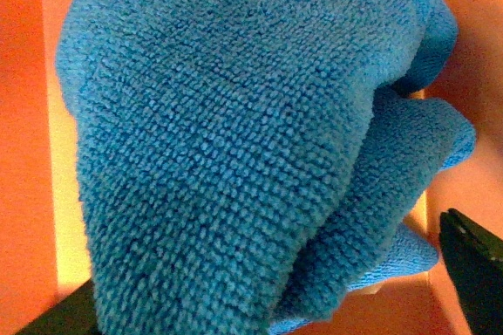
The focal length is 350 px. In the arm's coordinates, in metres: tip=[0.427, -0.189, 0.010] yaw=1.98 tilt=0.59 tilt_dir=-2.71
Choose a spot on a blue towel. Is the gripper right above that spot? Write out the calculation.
Blue towel: pixel (235, 119)
Spot straight below the gripper: (306, 218)
Offset right in the picture ≈ -0.016 m
Offset up in the picture ≈ 0.023 m
Picture right, in the arm's axes = (cos(yaw), sin(yaw)) = (cos(1.98), sin(1.98)) = (-0.398, 0.917)
Picture up, in the arm's axes = (-sin(yaw), cos(yaw)) = (-0.917, -0.398)
Move = offset right × picture right + offset up × picture up = -0.016 × (-0.398, 0.917) + 0.023 × (-0.917, -0.398) = (-0.015, -0.024) m
New position = tip + move = (0.427, -0.189) + (-0.015, -0.024) = (0.412, -0.213) m
Distance to move = √((-0.015)² + (-0.024)²) = 0.028 m
Lined up (within 0.02 m)? 0.028 ≥ 0.02, so no
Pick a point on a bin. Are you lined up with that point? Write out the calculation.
Bin: pixel (488, 31)
Spot straight below the gripper: (306, 218)
Offset right in the picture ≈ 0.073 m
Offset up in the picture ≈ 0.068 m
Picture right, in the arm's axes = (cos(yaw), sin(yaw)) = (cos(1.98), sin(1.98)) = (-0.398, 0.917)
Picture up, in the arm's axes = (-sin(yaw), cos(yaw)) = (-0.917, -0.398)
Move = offset right × picture right + offset up × picture up = 0.073 × (-0.398, 0.917) + 0.068 × (-0.917, -0.398) = (-0.091, 0.040) m
New position = tip + move = (0.427, -0.189) + (-0.091, 0.040) = (0.336, -0.149) m
Distance to move = √((-0.091)² + 0.040²) = 0.099 m
Lined up (within 0.02 m)? 0.099 ≥ 0.02, so no
